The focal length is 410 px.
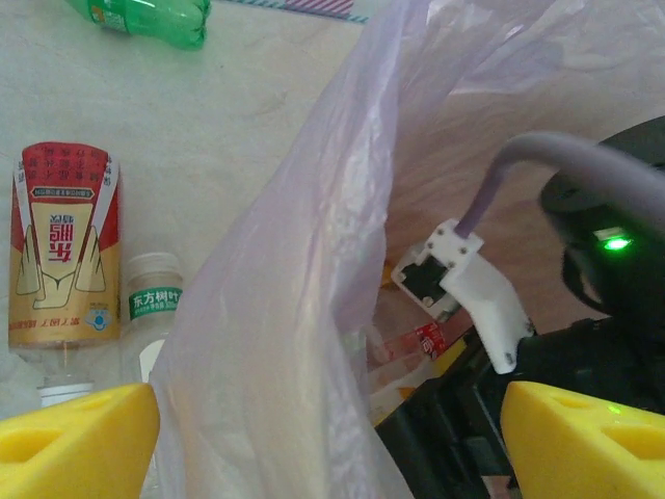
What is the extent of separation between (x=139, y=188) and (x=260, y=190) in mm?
108

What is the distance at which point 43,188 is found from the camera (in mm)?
270

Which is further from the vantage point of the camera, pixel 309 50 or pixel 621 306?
pixel 309 50

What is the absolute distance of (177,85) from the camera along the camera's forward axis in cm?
40.3

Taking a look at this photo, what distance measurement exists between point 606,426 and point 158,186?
1.205ft

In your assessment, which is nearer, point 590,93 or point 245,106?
point 590,93

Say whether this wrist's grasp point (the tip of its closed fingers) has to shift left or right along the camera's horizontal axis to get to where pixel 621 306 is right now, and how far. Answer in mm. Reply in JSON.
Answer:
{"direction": "right", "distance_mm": 102}

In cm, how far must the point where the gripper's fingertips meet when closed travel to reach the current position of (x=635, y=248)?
10.8

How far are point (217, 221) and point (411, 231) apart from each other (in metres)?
0.177

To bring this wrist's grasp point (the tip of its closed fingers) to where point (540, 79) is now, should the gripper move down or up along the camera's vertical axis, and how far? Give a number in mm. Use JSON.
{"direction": "up", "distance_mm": 112}

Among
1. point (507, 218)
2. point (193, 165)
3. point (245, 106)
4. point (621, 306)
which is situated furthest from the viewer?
point (245, 106)

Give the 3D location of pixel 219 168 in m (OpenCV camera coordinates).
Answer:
(-0.102, -0.079, 0.391)

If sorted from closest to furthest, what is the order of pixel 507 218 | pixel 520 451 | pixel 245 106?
pixel 520 451, pixel 507 218, pixel 245 106

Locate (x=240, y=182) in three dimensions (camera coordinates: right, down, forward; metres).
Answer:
(-0.083, -0.066, 0.393)

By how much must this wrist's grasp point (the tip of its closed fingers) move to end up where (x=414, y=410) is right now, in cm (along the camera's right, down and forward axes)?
(4.1, 4.1, 10.2)

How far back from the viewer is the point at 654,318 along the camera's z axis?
134mm

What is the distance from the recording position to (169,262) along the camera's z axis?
1.036ft

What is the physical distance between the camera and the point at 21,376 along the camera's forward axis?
286mm

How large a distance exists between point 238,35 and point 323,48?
101mm

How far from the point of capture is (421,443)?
0.623 ft

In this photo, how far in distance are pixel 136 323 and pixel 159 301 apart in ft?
0.075

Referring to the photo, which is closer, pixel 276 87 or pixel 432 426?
pixel 432 426

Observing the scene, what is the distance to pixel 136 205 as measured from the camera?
35.3cm

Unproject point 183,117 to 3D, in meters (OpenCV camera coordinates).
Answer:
(-0.139, -0.129, 0.395)

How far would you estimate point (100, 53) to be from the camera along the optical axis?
38.6 centimetres

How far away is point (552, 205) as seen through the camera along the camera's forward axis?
14.3 centimetres
